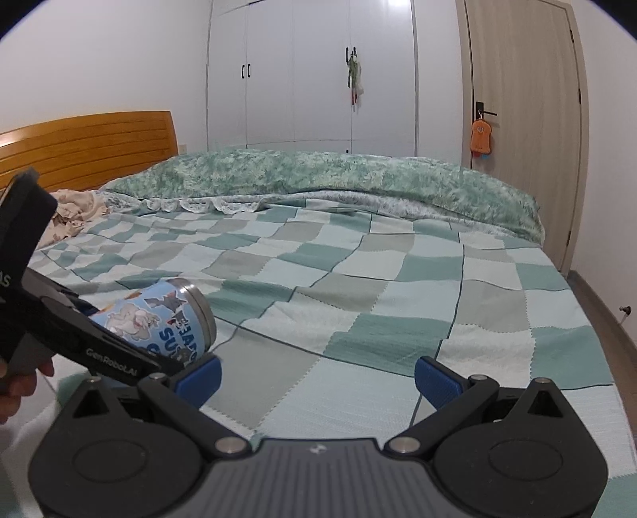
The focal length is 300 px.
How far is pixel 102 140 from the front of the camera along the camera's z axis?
126.8 centimetres

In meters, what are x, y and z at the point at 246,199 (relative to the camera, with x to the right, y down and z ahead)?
(-0.232, -0.274, 0.873)

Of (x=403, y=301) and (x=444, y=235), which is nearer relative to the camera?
(x=403, y=301)

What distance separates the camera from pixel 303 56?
5.451 feet

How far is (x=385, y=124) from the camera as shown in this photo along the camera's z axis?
1706 mm

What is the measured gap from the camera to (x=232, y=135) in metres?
2.145

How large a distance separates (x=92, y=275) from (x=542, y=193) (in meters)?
2.227

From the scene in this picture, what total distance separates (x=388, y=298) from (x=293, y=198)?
1.794 ft

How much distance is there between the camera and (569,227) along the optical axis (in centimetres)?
144.8

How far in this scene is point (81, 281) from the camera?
1.417 feet

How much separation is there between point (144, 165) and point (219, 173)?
1038 millimetres

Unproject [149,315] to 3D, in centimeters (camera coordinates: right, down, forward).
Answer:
(-13.6, 2.2, 20.5)

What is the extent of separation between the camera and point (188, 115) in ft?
6.479

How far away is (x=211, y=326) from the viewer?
249 millimetres

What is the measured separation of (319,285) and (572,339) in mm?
334

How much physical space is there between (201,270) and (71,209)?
94.5 centimetres

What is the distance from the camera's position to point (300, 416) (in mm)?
206

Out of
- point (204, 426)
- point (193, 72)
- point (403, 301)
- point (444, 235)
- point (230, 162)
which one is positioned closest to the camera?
point (204, 426)

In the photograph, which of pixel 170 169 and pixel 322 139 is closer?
pixel 170 169

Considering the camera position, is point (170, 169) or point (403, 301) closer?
point (403, 301)

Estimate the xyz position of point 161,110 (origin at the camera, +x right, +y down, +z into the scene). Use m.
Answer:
(-1.173, -1.299, 1.668)

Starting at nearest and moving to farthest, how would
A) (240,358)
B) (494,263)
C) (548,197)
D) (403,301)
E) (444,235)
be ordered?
1. (240,358)
2. (403,301)
3. (494,263)
4. (444,235)
5. (548,197)

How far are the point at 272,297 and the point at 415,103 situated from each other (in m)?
1.815
